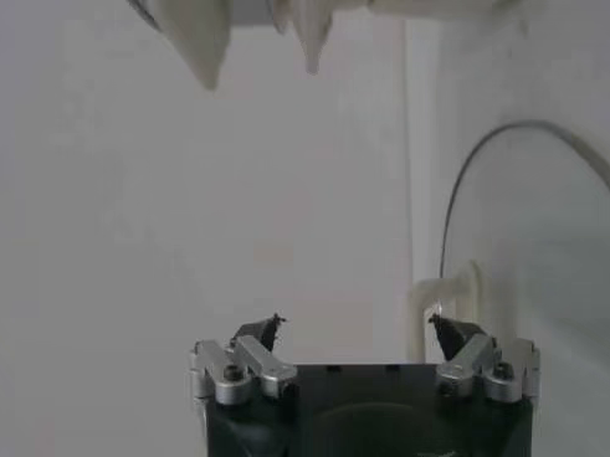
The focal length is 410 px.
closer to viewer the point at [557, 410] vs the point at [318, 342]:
the point at [557, 410]
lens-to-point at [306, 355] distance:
54 centimetres
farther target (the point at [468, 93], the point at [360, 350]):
the point at [360, 350]
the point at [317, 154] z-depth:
53 centimetres
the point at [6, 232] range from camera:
52 centimetres
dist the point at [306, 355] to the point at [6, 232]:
40 centimetres
